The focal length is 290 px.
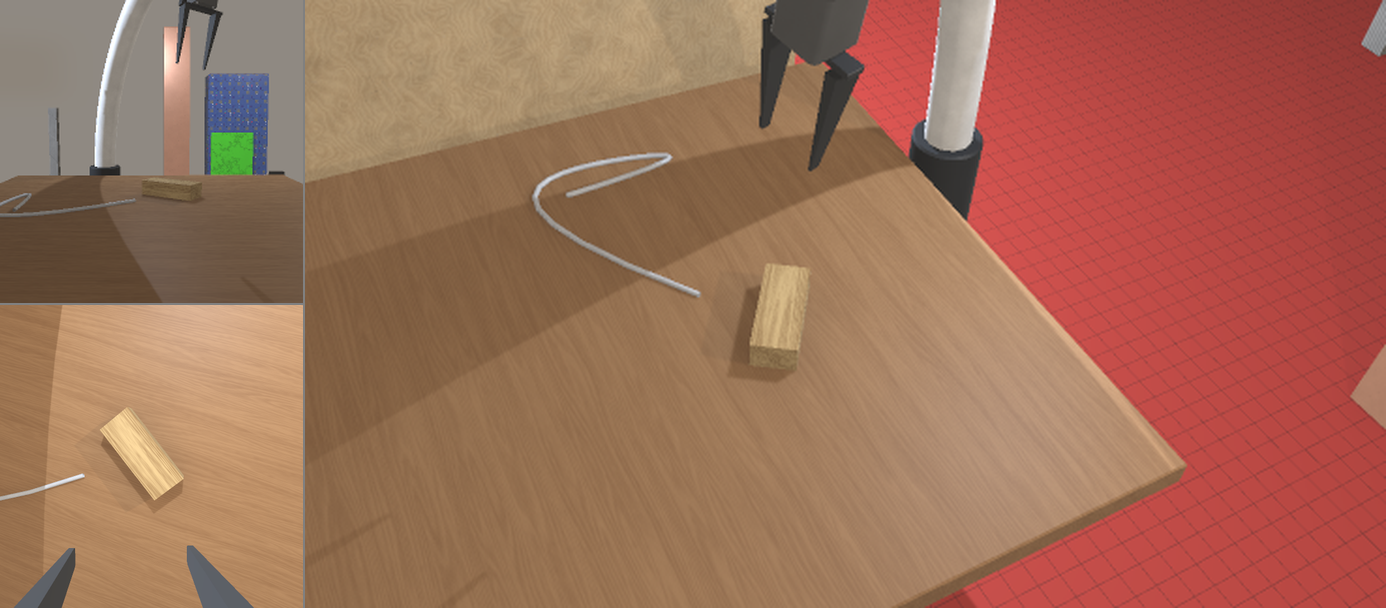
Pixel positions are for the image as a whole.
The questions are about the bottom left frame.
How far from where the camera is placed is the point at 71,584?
1.422ft

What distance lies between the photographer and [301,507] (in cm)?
38.7

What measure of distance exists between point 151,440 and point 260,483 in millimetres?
155

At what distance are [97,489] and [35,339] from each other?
0.757 ft

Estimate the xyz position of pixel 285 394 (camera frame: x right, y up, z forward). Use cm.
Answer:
(16.9, 7.9, 37.6)

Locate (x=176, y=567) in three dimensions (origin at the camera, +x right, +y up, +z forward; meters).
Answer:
(0.035, -0.157, 0.413)

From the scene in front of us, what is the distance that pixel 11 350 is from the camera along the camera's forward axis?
41.0 cm

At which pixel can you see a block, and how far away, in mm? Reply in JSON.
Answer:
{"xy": [142, 453], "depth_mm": 373}

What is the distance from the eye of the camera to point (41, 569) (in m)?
0.437

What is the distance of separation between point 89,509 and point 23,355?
9.52 inches

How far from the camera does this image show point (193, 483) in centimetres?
39.9

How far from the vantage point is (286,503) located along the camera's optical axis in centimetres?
38.8

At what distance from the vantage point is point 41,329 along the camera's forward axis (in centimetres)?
40.3

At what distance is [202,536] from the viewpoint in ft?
1.327

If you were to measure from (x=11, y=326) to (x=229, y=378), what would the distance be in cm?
31.3
